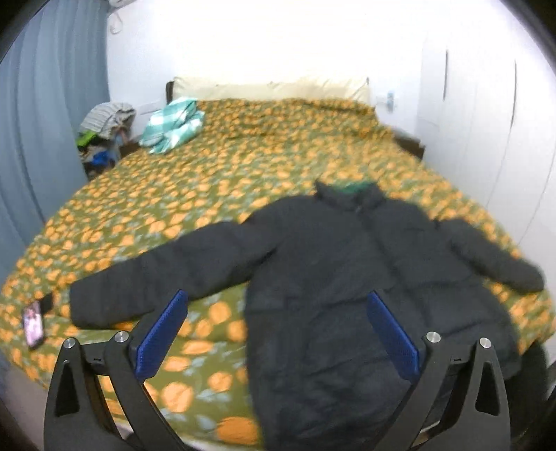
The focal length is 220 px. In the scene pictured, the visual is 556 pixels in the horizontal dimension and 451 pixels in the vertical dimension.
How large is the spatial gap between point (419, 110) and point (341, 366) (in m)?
2.28

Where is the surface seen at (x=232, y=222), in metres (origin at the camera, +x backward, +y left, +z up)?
(-0.484, 0.104, 0.007)

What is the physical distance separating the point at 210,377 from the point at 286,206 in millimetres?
410

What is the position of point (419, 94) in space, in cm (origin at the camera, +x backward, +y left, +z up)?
(-147.4, -138.4, 129.1)

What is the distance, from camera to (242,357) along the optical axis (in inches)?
10.90

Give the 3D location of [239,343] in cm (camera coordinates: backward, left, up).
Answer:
(-30.3, 6.2, -18.8)

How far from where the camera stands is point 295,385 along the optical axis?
0.684 ft

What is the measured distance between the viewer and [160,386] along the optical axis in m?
0.21

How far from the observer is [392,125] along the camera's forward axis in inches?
67.97

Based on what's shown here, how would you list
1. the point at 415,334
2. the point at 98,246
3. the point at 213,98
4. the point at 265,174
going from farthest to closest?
the point at 213,98, the point at 265,174, the point at 98,246, the point at 415,334

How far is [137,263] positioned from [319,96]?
1605 mm

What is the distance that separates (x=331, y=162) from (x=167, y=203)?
683 mm

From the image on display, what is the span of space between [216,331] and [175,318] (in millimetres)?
266

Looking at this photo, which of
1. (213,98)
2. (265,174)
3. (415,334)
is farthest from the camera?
(213,98)

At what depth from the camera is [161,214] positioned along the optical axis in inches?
22.76

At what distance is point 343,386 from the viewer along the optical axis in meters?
0.20

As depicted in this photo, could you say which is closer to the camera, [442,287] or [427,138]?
[442,287]

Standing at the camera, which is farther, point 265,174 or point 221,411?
point 265,174

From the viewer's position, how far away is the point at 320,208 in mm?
525

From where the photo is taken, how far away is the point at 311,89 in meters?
1.39

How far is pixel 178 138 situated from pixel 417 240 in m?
1.33

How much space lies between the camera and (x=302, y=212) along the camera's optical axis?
19.97 inches

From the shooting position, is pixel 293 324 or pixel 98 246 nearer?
pixel 293 324
